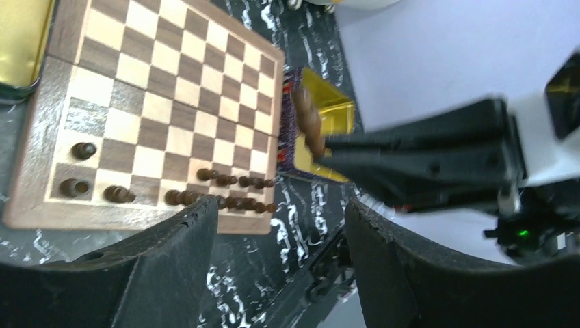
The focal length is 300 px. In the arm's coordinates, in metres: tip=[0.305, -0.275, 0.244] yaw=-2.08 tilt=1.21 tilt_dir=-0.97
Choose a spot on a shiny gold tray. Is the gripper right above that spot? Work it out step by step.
Shiny gold tray: at (24, 14)
Where the gripper would land: (133, 201)
Gap right in the picture ≈ -0.082 m
Gap up in the picture ≈ 0.148 m
Picture right, in the arm's axes = (cos(yaw), sin(yaw)) = (cos(-2.08), sin(-2.08)) = (-0.487, -0.873)
Picture up, in the arm's axes = (-sin(yaw), cos(yaw)) = (0.873, -0.487)
Move = gap right × picture right + gap up × picture up = -0.082 × (-0.487, -0.873) + 0.148 × (0.873, -0.487) = (0.169, 0.000) m
Goal = tip + move = (0.305, -0.275) + (0.169, 0.000) = (0.474, -0.275) m
Length of the move = √(0.169² + 0.000²) = 0.169 m
Lined up (within 0.02 m)? 0.169 ≥ 0.02, so no
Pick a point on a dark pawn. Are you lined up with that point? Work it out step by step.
Dark pawn: at (83, 149)
Where the gripper would land: (133, 201)
Gap right in the picture ≈ -0.038 m
Gap up in the picture ≈ 0.042 m
Picture right, in the arm's axes = (cos(yaw), sin(yaw)) = (cos(-2.08), sin(-2.08)) = (-0.487, -0.873)
Picture up, in the arm's axes = (-sin(yaw), cos(yaw)) = (0.873, -0.487)
Move = gap right × picture right + gap up × picture up = -0.038 × (-0.487, -0.873) + 0.042 × (0.873, -0.487) = (0.055, 0.013) m
Goal = tip + move = (0.305, -0.275) + (0.055, 0.013) = (0.360, -0.262) m
Length of the move = √(0.055² + 0.013²) = 0.057 m
Lined up (within 0.02 m)? 0.057 ≥ 0.02, so no
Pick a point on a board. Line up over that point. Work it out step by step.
Board: at (160, 90)
Where the gripper would land: (133, 201)
Gap right in the picture ≈ 0.033 m
Gap up in the picture ≈ 0.119 m
Picture right, in the arm's axes = (cos(yaw), sin(yaw)) = (cos(-2.08), sin(-2.08)) = (-0.487, -0.873)
Picture up, in the arm's axes = (-sin(yaw), cos(yaw)) = (0.873, -0.487)
Move = gap right × picture right + gap up × picture up = 0.033 × (-0.487, -0.873) + 0.119 × (0.873, -0.487) = (0.088, -0.087) m
Goal = tip + move = (0.305, -0.275) + (0.088, -0.087) = (0.393, -0.362) m
Length of the move = √(0.088² + (-0.087)²) = 0.124 m
Lined up before moving (within 0.02 m)? 0.124 ≥ 0.02, so no
